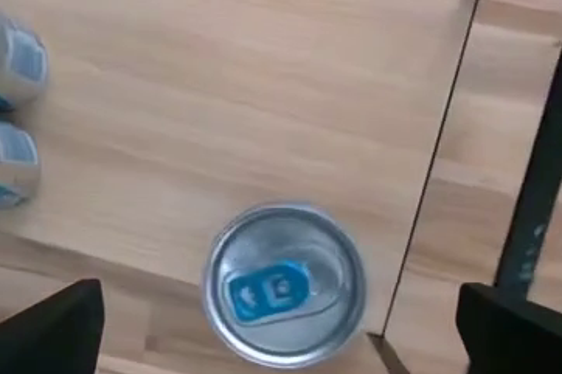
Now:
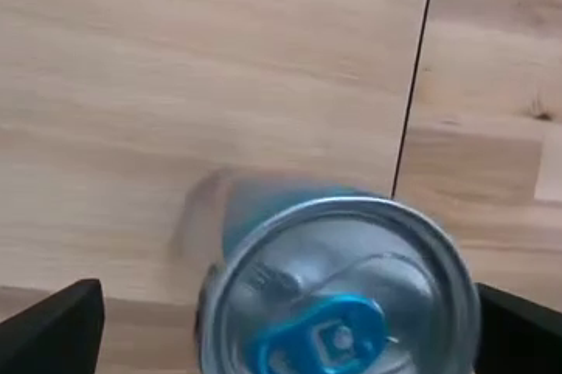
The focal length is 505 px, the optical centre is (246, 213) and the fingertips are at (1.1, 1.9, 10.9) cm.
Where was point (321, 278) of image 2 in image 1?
[279, 246]
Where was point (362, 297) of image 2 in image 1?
[298, 265]
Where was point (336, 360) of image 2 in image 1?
[279, 299]
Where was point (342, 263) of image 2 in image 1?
[292, 239]
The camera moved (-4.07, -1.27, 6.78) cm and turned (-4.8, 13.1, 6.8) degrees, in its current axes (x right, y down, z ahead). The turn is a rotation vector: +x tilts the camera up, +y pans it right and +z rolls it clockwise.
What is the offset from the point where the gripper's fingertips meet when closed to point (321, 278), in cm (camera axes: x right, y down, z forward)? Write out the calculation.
Match in image 1: (279, 246)
Lens distortion: small
With the camera's turn undone = (279, 246) rotated by (4.8, -13.1, -6.8) degrees = (164, 206)
Parallax in x = 164 - 321 = -157 px
Pixels from centre = 164 - 246 = -82 px
Depth = (focal length * move right - pixels from centre * move ahead) / parallax = (505 * (-4.07) - (-82) * 6.78) / (-157) = (-2055.35 - (-555.96)) / (-157) = -1499.39 / (-157) = 9.6 cm
Right of the camera = (x - centre x) * depth / focal length = (321 - 246) * 9.6 / 505 = 1.4 cm
Down from the camera = (y - centre y) * depth / focal length = (278 - 213) * 9.6 / 505 = 1.2 cm
From the fingertips = (right, down, depth) - fingertips = (1.4, 1.2, 9.6) - (1.1, 1.9, 10.9) = (0.3, -0.7, -1.3) cm
Would the fingertips close on that exact spot? maybe
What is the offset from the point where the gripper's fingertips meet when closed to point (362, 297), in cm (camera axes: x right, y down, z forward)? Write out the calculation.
Match in image 1: (298, 265)
Lens distortion: small
With the camera's turn undone = (298, 265) rotated by (4.8, -13.1, -6.8) degrees = (186, 223)
Parallax in x = 186 - 362 = -176 px
Pixels from centre = 186 - 246 = -60 px
Depth = (focal length * move right - pixels from centre * move ahead) / parallax = (505 * (-4.07) - (-60) * 6.78) / (-176) = (-2055.35 - (-406.8)) / (-176) = -1648.55 / (-176) = 9.4 cm
Right of the camera = (x - centre x) * depth / focal length = (362 - 246) * 9.4 / 505 = 2.2 cm
Down from the camera = (y - centre y) * depth / focal length = (297 - 213) * 9.4 / 505 = 1.6 cm
From the fingertips = (right, down, depth) - fingertips = (2.2, 1.6, 9.4) - (1.1, 1.9, 10.9) = (1.1, -0.3, -1.5) cm
Would the fingertips close on that exact spot? yes
